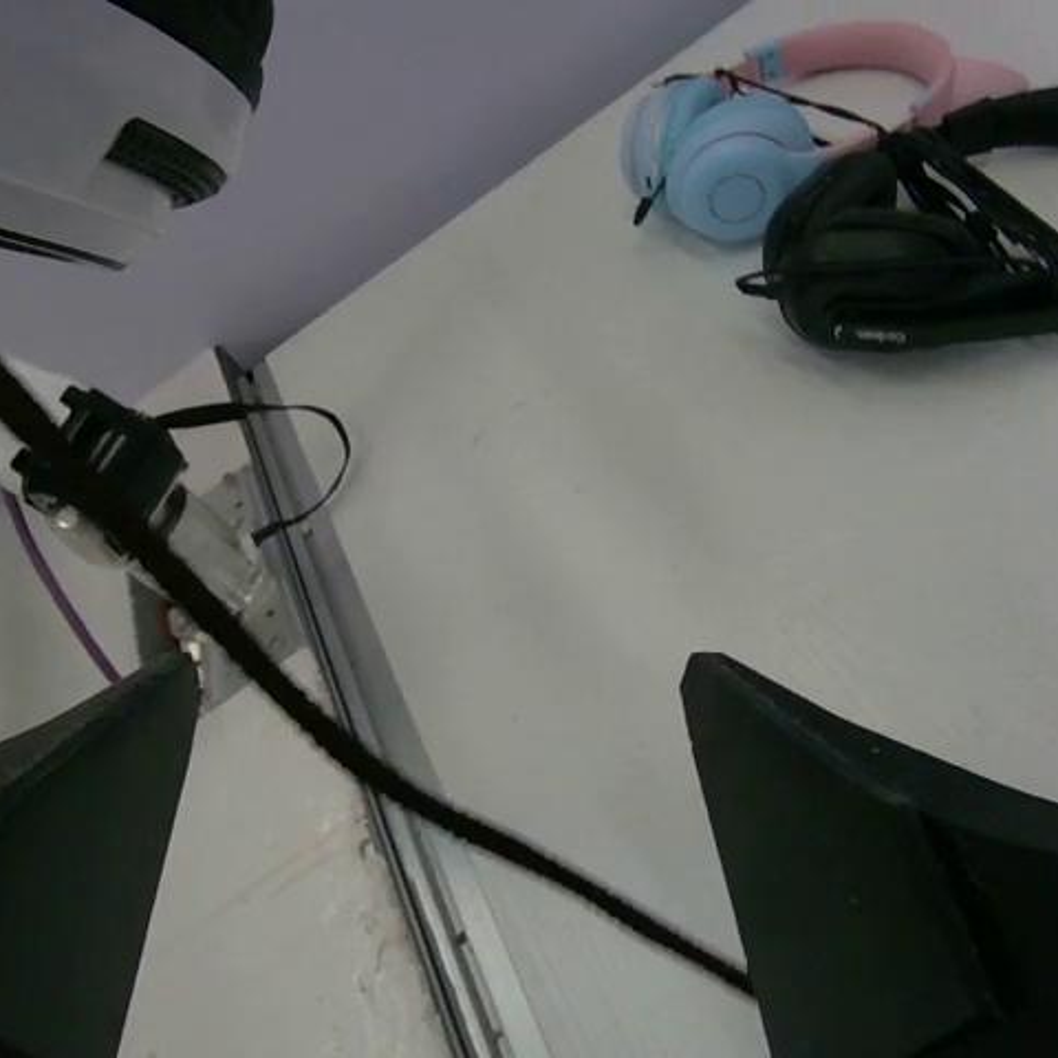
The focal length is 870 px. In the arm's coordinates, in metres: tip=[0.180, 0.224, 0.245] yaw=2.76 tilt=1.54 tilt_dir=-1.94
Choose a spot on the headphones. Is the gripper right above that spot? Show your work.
Headphones: pixel (867, 274)
Spot straight below the gripper: (758, 985)
Error right in the image ≈ 0.135 m
Error up in the image ≈ 0.288 m
Image right, in the arm's axes = (cos(yaw), sin(yaw)) = (cos(2.76), sin(2.76)) = (-0.928, 0.372)
Image up, in the arm's axes = (-sin(yaw), cos(yaw)) = (-0.372, -0.928)
Move = error right × image right + error up × image up = 0.135 × (-0.928, 0.372) + 0.288 × (-0.372, -0.928) = (-0.232, -0.217) m
Target = tip + move = (0.180, 0.224) + (-0.232, -0.217) = (-0.052, 0.007) m
Distance to move = √((-0.232)² + (-0.217)²) = 0.318 m
Lined up (within 0.02 m)? 0.318 ≥ 0.02, so no
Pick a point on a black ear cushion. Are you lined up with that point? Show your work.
Black ear cushion: pixel (847, 181)
Spot straight below the gripper: (758, 985)
Error right in the image ≈ 0.145 m
Error up in the image ≈ 0.348 m
Image right, in the arm's axes = (cos(yaw), sin(yaw)) = (cos(2.76), sin(2.76)) = (-0.928, 0.372)
Image up, in the arm's axes = (-sin(yaw), cos(yaw)) = (-0.372, -0.928)
Move = error right × image right + error up × image up = 0.145 × (-0.928, 0.372) + 0.348 × (-0.372, -0.928) = (-0.264, -0.269) m
Target = tip + move = (0.180, 0.224) + (-0.264, -0.269) = (-0.084, -0.045) m
Distance to move = √((-0.264)² + (-0.269)²) = 0.377 m
Lined up (within 0.02 m)? 0.377 ≥ 0.02, so no
